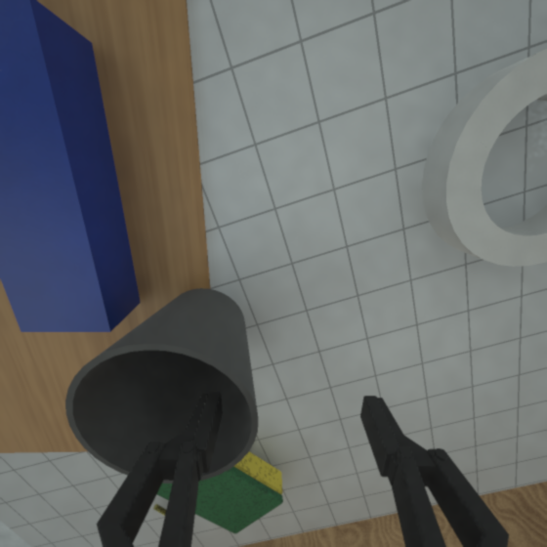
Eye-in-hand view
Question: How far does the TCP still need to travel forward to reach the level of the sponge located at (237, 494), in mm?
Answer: ~34 mm

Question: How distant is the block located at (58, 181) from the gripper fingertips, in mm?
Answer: ~164 mm

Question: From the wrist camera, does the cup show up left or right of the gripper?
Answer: left

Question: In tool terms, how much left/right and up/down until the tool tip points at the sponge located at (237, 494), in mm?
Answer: 42 mm to the left, 142 mm down

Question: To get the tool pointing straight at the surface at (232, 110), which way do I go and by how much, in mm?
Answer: 35 mm to the left, 155 mm up

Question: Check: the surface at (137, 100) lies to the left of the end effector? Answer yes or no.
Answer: yes

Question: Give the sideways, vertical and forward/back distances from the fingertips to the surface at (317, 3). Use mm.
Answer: 12 mm to the right, 203 mm up, 65 mm forward

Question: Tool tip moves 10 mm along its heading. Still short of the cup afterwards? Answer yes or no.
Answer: yes

